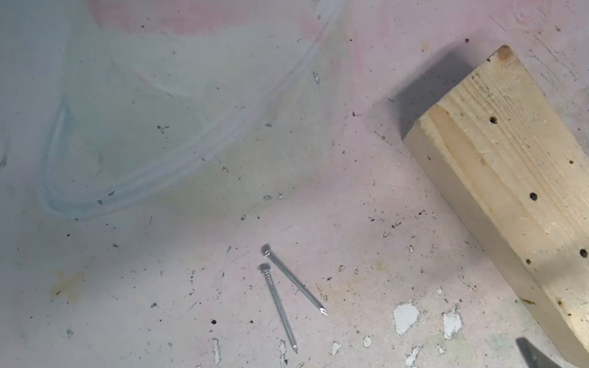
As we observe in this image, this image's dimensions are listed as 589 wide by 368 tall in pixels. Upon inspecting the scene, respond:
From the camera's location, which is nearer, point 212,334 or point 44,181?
point 212,334

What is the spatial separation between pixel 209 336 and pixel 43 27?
0.221m

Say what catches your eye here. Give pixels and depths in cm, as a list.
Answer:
- wooden block (547, 212): 19.6 cm

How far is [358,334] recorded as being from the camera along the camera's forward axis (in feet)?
0.758

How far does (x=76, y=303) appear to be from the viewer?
253 millimetres

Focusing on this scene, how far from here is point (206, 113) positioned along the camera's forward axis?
0.267 metres

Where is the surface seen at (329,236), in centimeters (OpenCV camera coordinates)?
(2.6, 3.6, 24.5)

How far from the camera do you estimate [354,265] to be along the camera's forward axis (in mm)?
240

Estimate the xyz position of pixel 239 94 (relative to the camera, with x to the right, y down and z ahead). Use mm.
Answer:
(-35, -56, 268)

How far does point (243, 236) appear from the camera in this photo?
25.0 cm

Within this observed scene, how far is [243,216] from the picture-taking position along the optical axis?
0.253m

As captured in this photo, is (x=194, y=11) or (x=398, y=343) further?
(x=194, y=11)

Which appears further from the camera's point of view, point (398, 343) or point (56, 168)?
point (56, 168)

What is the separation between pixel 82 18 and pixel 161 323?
7.81 inches

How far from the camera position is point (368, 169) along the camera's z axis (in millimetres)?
251

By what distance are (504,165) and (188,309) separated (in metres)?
0.227

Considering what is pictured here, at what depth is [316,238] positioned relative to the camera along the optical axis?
0.246 m

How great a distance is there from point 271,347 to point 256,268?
0.052 metres
